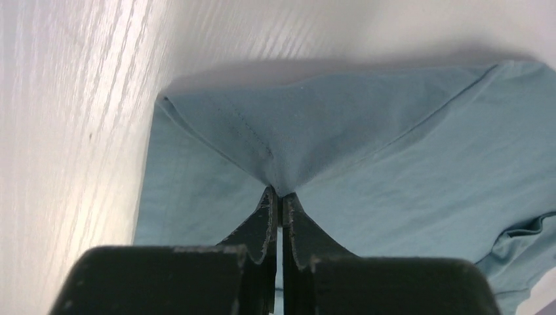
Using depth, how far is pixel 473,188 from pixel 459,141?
approx. 0.076m
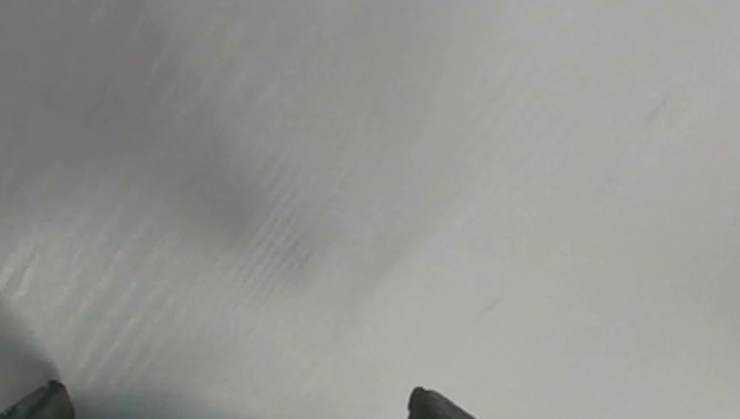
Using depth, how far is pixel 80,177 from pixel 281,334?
approx. 0.059m
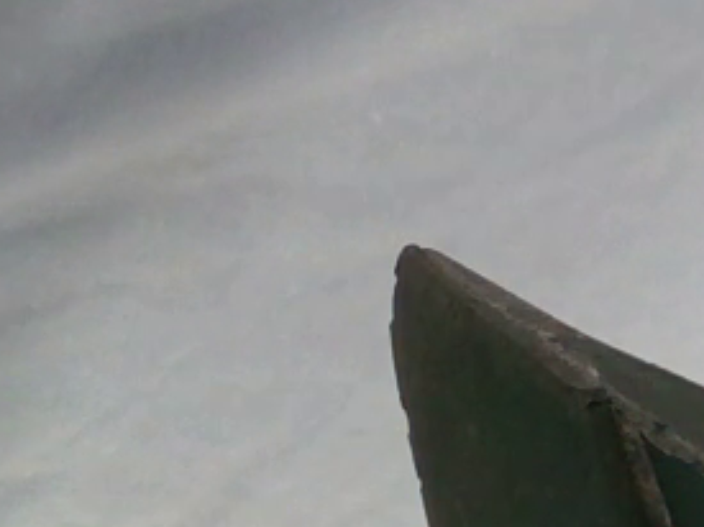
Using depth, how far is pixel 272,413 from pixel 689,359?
approx. 0.143m
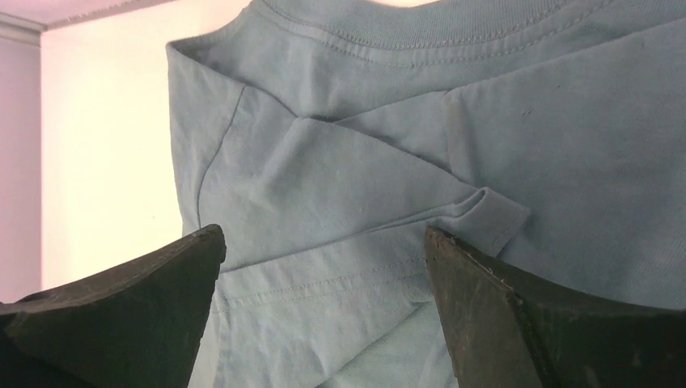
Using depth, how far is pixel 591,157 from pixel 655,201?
approx. 0.022m
